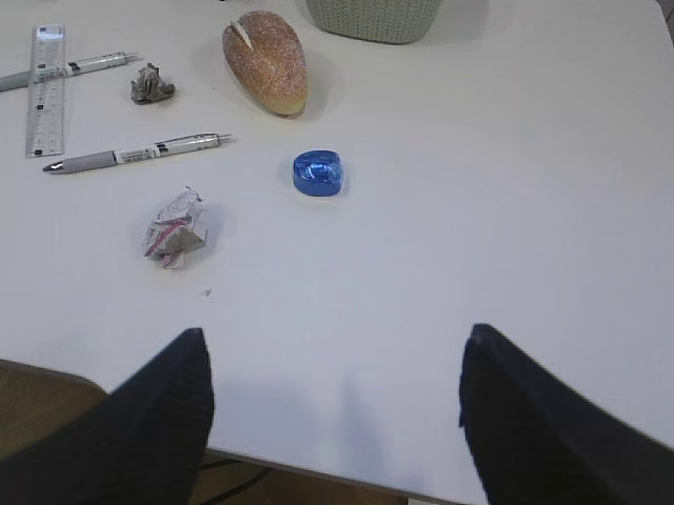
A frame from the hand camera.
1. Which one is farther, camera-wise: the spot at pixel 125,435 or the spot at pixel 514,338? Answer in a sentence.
In terms of distance to the camera, between the spot at pixel 125,435 and the spot at pixel 514,338 the larger belongs to the spot at pixel 514,338.
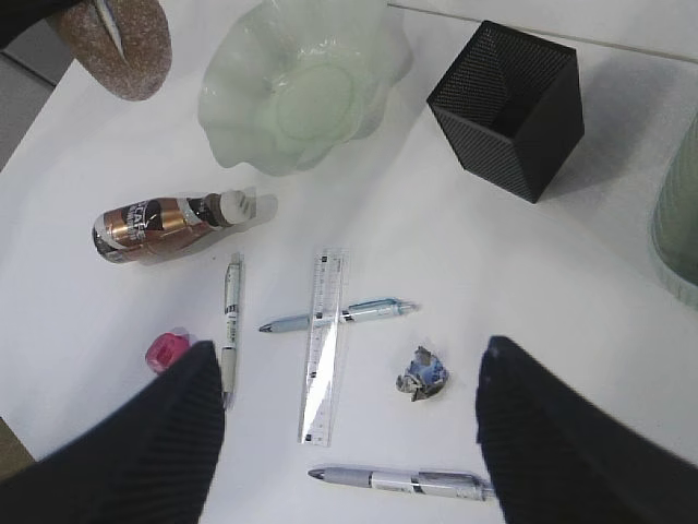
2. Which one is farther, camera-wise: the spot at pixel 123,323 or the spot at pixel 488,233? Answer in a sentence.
In terms of distance to the camera, between the spot at pixel 123,323 and the spot at pixel 488,233 the larger belongs to the spot at pixel 123,323.
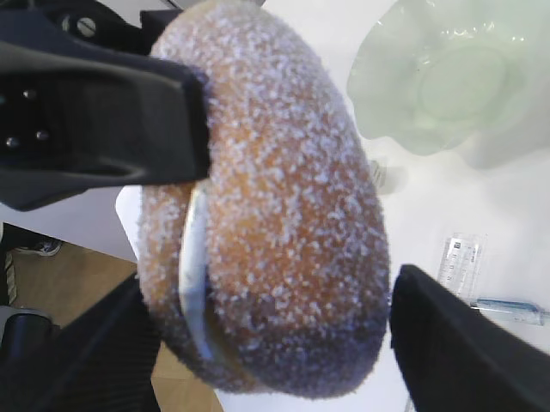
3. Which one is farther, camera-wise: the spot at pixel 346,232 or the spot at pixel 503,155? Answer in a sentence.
In terms of distance to the camera, between the spot at pixel 346,232 and the spot at pixel 503,155 the larger belongs to the spot at pixel 503,155.
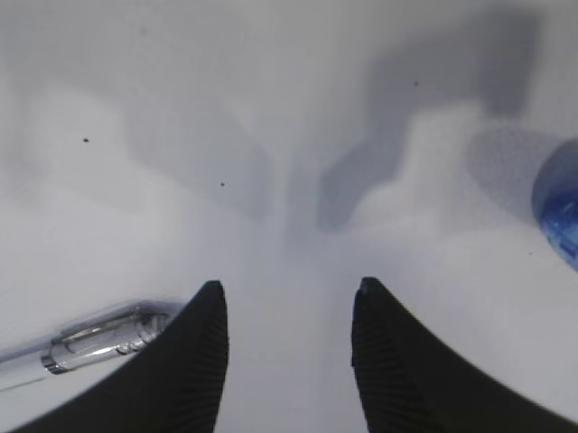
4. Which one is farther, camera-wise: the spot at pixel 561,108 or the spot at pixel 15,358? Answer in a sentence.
In terms of distance to the camera, between the spot at pixel 561,108 and the spot at pixel 15,358 the larger belongs to the spot at pixel 15,358.
